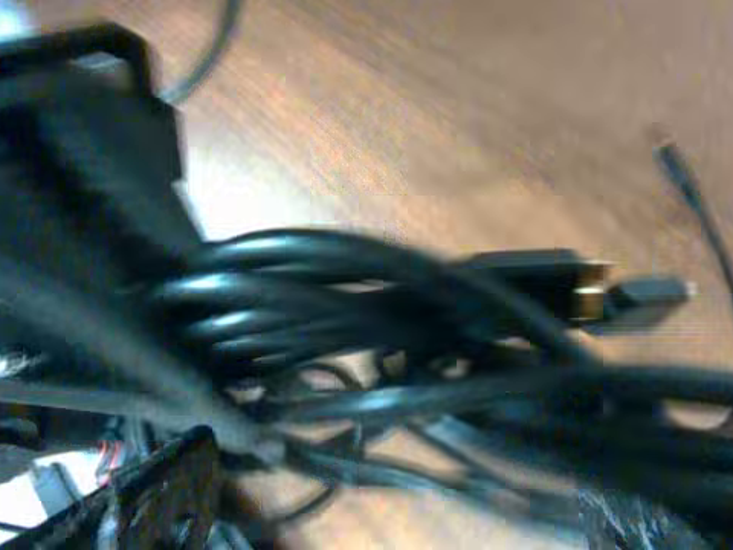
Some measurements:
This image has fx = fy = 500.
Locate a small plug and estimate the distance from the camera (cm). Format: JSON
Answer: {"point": [671, 156], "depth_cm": 29.6}
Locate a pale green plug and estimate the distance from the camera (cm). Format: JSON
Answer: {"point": null, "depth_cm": null}
